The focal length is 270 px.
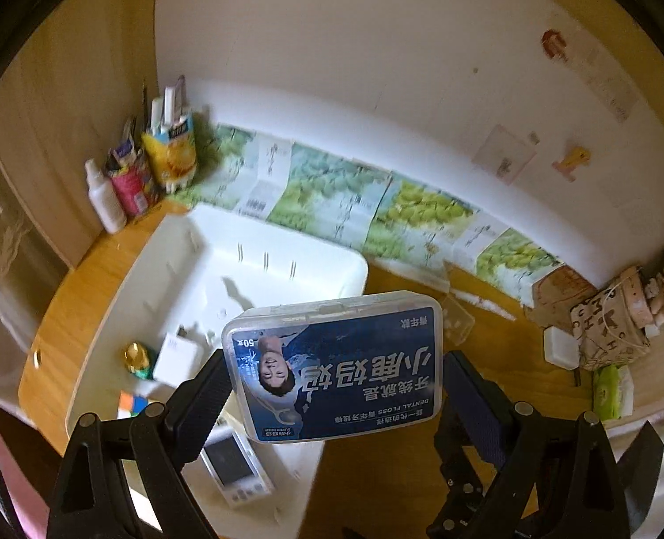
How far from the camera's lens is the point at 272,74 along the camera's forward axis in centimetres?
29.0

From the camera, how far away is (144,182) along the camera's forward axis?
33.2cm

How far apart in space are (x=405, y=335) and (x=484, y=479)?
36.1 cm

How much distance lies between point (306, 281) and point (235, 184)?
0.737 feet

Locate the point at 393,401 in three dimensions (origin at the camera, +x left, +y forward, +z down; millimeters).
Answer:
(-25, 101, 54)

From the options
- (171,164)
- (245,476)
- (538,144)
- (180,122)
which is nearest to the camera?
(245,476)

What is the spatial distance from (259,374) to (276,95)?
1.184 ft

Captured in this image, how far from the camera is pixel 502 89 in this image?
0.220 meters

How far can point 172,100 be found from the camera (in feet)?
0.911

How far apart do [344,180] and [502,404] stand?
0.389m

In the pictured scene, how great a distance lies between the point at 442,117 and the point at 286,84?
0.208m

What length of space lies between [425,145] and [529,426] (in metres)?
0.348

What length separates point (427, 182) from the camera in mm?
367

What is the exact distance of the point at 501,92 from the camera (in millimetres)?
224

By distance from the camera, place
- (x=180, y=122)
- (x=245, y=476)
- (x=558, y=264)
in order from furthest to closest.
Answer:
(x=558, y=264) > (x=180, y=122) > (x=245, y=476)

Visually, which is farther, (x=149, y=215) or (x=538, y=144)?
(x=149, y=215)

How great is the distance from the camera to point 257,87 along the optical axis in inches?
12.16

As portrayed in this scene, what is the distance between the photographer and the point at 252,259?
0.352 meters

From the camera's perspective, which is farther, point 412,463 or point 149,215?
point 149,215

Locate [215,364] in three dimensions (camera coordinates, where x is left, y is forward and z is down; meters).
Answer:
(0.045, 0.093, 0.036)

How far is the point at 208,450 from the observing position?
0.683 feet

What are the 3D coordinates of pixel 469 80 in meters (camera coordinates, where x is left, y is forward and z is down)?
(-0.158, 0.229, -0.223)

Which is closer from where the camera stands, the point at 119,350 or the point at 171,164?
the point at 119,350
